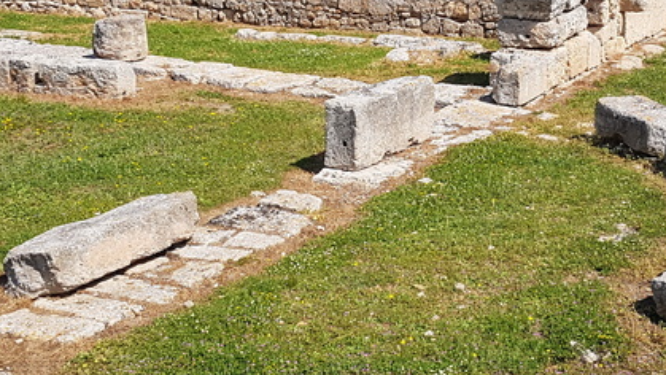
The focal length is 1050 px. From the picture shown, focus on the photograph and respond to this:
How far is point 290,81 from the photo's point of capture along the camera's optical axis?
49.9 ft

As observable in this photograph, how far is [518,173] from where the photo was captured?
11.2 metres

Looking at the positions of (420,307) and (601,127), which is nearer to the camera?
(420,307)

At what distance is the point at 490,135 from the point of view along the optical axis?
41.7 ft

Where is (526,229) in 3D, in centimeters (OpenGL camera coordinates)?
(175, -38, -950)

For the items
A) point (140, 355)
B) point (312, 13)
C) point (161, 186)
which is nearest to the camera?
point (140, 355)

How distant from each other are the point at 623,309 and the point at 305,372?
250 centimetres

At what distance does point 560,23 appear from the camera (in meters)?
14.8

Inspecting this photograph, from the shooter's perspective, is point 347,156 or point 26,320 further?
point 347,156

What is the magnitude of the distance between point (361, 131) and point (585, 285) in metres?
3.68

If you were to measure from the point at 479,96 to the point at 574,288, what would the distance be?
6855mm

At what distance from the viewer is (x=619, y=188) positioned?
10.6m

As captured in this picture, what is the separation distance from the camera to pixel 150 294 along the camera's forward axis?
28.0 ft

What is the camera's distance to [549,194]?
10.5 metres

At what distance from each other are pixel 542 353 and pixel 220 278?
289cm

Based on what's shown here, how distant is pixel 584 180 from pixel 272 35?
31.0ft

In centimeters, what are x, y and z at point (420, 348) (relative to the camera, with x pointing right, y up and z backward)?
(60, -110, -730)

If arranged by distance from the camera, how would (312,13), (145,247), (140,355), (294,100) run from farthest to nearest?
(312,13) → (294,100) → (145,247) → (140,355)

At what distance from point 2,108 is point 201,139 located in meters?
3.23

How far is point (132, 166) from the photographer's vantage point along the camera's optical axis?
11.5 meters

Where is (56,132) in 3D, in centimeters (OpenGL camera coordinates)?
(-339, 68, -1313)

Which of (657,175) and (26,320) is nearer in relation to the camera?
(26,320)

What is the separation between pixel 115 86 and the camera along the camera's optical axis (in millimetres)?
14734
